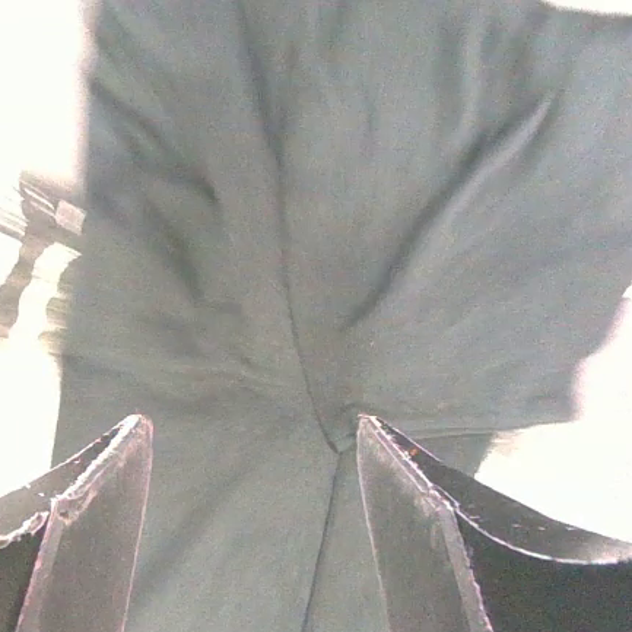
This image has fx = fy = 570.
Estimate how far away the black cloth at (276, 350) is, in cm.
29.9
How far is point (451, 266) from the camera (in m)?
0.298
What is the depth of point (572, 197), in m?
0.298
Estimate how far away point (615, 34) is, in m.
0.296
